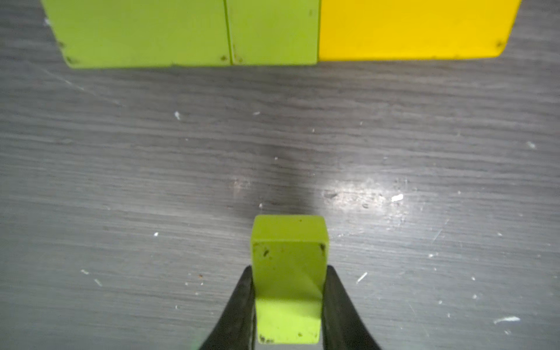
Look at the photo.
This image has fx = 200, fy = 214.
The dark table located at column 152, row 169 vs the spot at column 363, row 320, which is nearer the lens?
The dark table located at column 152, row 169

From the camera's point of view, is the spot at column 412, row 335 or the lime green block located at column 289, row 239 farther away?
The spot at column 412, row 335

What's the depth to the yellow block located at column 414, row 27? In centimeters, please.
6.3 centimeters

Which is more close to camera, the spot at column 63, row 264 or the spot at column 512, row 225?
The spot at column 512, row 225

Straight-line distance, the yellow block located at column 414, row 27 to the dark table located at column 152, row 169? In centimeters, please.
12.5 centimeters

